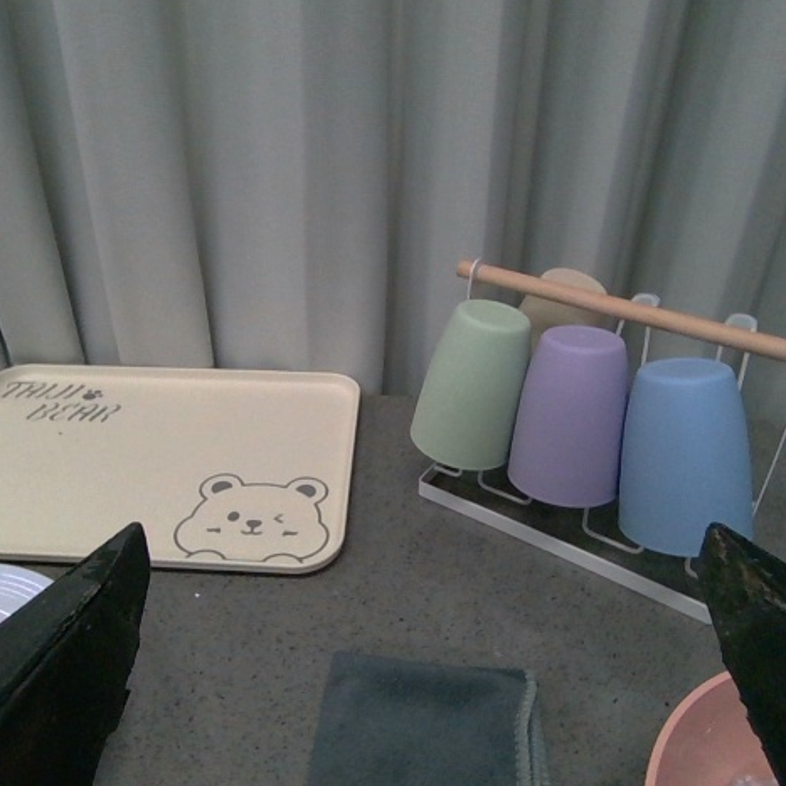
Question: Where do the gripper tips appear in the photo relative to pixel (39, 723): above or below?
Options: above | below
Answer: above

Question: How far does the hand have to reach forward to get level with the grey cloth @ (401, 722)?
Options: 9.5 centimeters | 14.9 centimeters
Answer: 14.9 centimeters

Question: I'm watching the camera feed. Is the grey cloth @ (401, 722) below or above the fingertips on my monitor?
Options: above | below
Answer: below

